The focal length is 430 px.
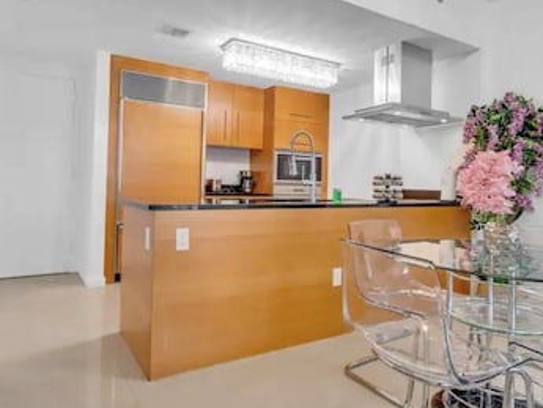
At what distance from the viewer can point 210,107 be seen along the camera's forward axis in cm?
484

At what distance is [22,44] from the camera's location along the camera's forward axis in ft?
12.6

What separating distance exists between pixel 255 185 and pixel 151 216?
3.25 metres

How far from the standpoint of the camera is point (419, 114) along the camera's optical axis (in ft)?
11.2

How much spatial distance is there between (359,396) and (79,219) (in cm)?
346

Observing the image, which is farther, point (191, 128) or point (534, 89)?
point (191, 128)

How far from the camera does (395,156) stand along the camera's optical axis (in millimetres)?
4633

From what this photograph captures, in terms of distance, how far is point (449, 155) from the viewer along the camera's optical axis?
3844 millimetres

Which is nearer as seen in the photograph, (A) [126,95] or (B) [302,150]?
(A) [126,95]

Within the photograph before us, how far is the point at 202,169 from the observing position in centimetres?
455

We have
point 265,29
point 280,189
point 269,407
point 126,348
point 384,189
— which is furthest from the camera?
point 280,189

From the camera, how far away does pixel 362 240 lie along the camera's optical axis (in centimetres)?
227

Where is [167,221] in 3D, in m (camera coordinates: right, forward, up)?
(-0.55, 2.28, -0.08)

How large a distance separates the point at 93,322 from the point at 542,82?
386 cm

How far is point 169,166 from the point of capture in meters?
4.34

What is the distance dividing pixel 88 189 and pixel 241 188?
1973 millimetres

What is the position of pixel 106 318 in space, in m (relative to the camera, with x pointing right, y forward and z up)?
(-1.21, 3.21, -0.83)

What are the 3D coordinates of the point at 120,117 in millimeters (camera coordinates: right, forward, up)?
(-1450, 4060, 844)

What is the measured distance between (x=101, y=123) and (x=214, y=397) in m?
2.85

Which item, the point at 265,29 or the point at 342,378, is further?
the point at 265,29

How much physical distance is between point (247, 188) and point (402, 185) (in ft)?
6.74

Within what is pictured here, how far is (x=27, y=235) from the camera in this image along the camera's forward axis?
4.42 metres

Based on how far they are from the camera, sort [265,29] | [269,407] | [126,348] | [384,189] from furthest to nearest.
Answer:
[384,189] > [265,29] > [126,348] > [269,407]
